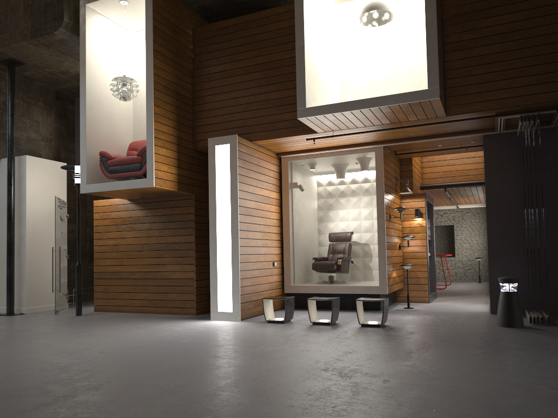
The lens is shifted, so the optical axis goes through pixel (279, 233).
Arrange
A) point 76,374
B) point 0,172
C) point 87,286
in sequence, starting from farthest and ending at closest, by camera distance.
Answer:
1. point 87,286
2. point 0,172
3. point 76,374

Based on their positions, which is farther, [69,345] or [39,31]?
[39,31]

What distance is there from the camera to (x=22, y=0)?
8887mm

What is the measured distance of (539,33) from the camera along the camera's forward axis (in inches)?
263

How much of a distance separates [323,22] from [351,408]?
260 inches

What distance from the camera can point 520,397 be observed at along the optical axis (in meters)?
3.46

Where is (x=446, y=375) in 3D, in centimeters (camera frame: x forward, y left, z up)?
(413, -143, -122)

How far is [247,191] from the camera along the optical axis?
8.30m

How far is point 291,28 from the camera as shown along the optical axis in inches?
323

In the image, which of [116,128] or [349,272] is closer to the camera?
[116,128]

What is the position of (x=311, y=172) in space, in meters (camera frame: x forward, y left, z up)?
(10.77, -0.74, 1.35)

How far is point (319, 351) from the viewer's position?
5243 millimetres

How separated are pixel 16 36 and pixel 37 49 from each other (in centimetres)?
39

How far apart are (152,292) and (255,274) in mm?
2177

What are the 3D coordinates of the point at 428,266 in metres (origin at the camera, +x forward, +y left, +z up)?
(10.07, -3.12, -0.70)

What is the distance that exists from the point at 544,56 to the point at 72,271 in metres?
10.6

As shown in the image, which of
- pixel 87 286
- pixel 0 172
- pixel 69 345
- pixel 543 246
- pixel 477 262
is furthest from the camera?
pixel 477 262

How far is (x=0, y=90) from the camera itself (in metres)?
10.1

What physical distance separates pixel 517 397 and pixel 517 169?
5.53 metres

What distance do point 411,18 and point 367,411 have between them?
7.11 m

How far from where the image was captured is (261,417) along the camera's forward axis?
10.4ft

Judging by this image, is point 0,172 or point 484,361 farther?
point 0,172

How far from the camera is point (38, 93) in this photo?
11.0 m
